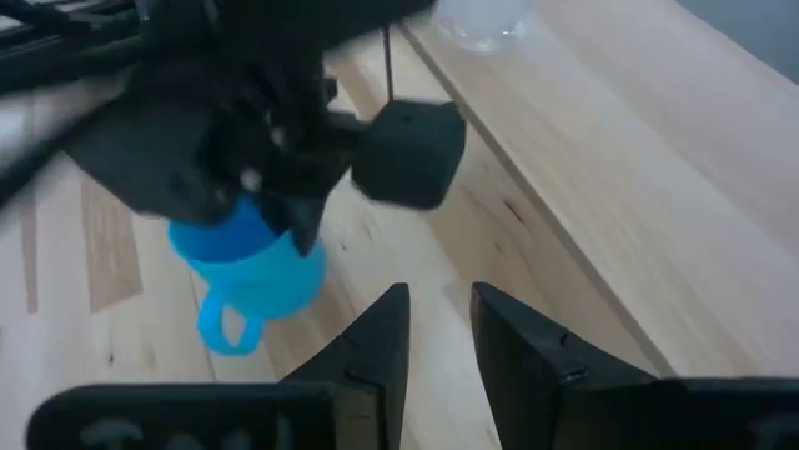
[request] Test item: indicate whether the handle is located left or right of the gripper. Reply in plain English.
[reply] The answer is left.
[request] Test item: indicate whether the blue mug is located left or right of the gripper. Reply in plain English.
[reply] The answer is left.
[request] gripper pushed 9.8 centimetres where it points... still short of the blue mug?
[reply] Yes
[request] How far should the fingers shift up or down, in the wrist frame, to be in line with the handle in centimetres? Reply in plain English.
[reply] 7.0 centimetres down.
